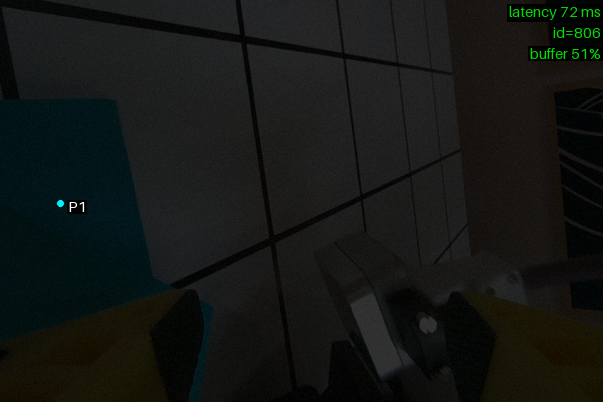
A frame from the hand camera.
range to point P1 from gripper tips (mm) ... 84
